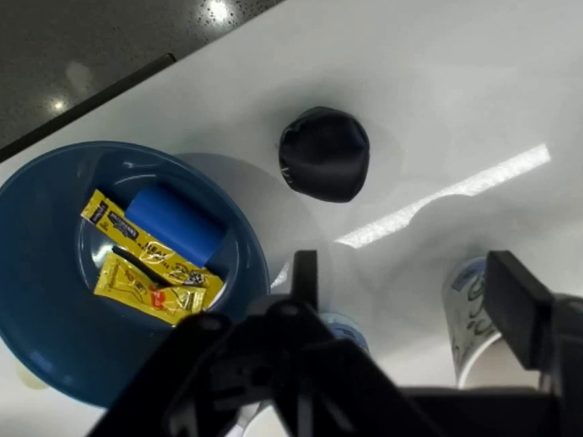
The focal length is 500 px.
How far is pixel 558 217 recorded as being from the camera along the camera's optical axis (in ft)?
1.059

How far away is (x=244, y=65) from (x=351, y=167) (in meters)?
0.099

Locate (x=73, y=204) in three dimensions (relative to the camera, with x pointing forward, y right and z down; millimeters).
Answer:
(335, -144, -9)

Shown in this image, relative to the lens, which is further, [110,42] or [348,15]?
[110,42]

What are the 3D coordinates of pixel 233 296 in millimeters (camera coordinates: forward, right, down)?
(350, -40, 54)

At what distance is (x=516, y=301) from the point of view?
13.9 centimetres

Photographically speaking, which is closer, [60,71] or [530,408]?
[530,408]

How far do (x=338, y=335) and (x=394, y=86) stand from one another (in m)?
0.165

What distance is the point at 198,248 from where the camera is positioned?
0.317 m

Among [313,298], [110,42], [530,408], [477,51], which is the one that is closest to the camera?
[530,408]

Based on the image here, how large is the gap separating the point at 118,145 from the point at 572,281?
12.05 inches

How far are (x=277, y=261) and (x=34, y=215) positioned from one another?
0.515ft

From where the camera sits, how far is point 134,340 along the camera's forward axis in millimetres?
364

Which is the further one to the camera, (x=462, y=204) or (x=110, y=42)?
(x=110, y=42)

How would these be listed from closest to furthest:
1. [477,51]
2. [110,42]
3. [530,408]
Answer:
[530,408] → [477,51] → [110,42]

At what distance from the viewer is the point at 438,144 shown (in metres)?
0.314

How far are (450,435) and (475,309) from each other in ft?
0.681

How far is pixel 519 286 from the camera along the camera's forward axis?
136 mm

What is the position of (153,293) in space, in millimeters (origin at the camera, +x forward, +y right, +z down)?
(345, -95, 51)

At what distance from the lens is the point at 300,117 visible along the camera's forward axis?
0.933 ft

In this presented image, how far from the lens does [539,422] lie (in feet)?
0.282

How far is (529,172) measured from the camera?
315 millimetres

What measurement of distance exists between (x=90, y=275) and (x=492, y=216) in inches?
11.16
